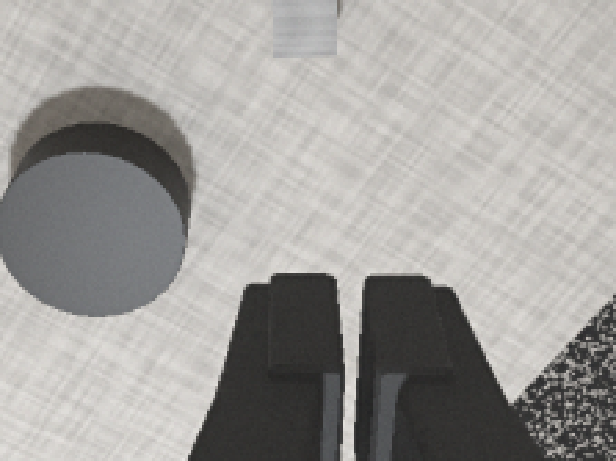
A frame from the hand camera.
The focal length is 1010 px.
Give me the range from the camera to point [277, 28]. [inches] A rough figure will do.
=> Looks like 10 inches.
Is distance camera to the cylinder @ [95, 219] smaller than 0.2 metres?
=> No.
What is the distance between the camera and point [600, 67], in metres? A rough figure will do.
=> It's 0.28 metres away.
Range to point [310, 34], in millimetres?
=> Close to 259 millimetres.
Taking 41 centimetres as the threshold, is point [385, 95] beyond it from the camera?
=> No.
